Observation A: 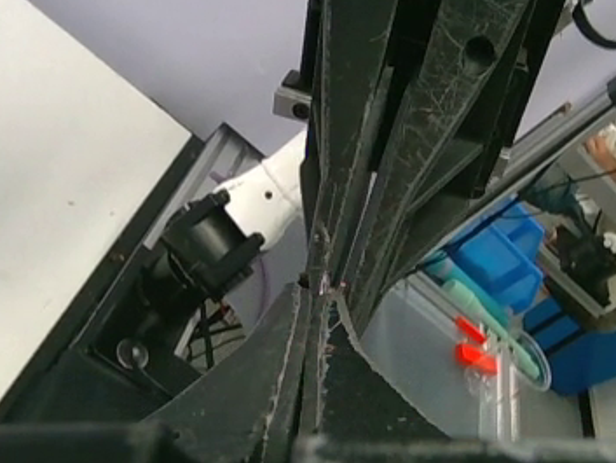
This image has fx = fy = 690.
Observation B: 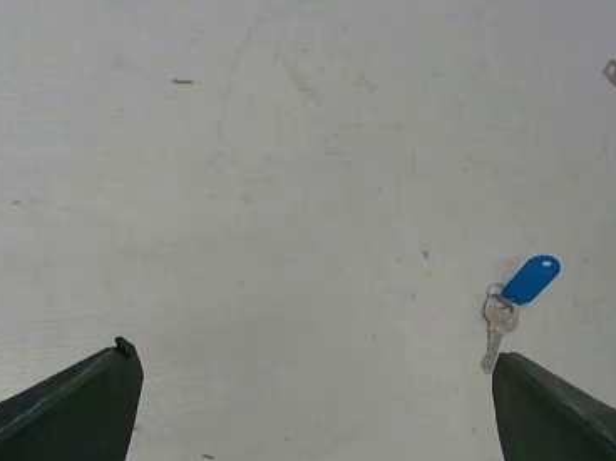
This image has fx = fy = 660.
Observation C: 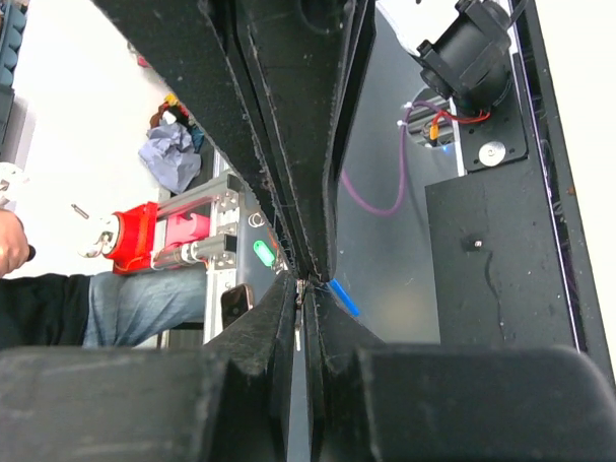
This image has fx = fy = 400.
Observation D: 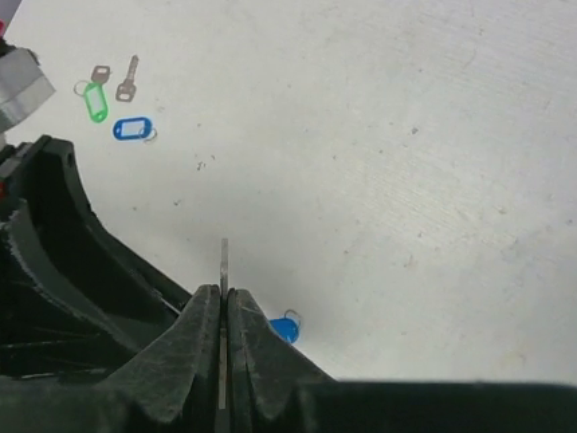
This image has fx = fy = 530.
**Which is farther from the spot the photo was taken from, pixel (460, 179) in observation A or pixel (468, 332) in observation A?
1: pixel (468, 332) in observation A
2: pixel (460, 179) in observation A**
1

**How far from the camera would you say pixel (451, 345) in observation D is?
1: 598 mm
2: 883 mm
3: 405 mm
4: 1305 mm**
3

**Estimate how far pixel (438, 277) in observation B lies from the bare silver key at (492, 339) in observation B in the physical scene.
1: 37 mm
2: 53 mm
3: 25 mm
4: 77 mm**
2

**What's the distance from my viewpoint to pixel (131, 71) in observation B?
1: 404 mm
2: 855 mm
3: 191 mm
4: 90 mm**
1

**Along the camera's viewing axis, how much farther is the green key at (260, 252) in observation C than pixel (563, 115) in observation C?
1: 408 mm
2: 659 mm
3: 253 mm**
3

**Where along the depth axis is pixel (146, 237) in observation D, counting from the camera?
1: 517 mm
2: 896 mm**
1

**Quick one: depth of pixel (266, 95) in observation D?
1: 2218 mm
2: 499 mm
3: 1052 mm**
2

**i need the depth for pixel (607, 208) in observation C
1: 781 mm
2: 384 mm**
2

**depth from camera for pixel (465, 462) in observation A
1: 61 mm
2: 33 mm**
2

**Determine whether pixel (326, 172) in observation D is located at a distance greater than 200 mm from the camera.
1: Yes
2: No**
1

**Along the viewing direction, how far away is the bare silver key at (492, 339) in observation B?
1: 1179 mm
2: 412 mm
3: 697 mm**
2

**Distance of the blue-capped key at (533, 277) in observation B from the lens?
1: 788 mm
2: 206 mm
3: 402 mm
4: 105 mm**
3

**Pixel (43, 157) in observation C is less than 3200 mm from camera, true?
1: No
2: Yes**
2

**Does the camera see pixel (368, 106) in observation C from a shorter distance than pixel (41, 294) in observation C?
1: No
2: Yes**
2

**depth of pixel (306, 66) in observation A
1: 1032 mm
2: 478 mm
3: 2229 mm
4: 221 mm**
4

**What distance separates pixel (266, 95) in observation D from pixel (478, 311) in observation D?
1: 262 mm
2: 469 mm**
1

